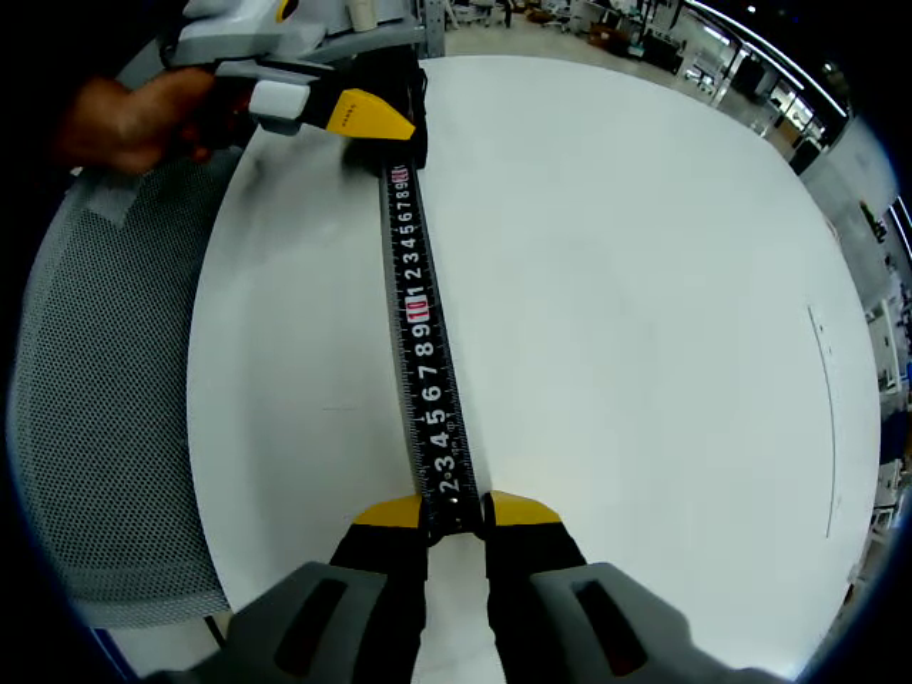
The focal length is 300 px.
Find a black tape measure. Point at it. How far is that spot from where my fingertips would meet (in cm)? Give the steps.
Where the fingertips would meet: pixel (469, 489), depth: about 12.5 cm
Black tape measure: pixel (432, 412), depth: about 11.9 cm
Forward = object depth - fingertip depth = 11.9 - 12.5 = -0.6 cm
Right of the fingertips: about -1.5 cm
Down from the fingertips: about -3.8 cm
Straight-line distance = sqrt(forward^2 + right^2 + down^2) = sqrt((-0.6)^2 + (-1.5)^2 + (-3.8)^2) = 4.1 cm
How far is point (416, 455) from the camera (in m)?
0.11
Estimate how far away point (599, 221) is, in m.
0.17
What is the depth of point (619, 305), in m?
0.15
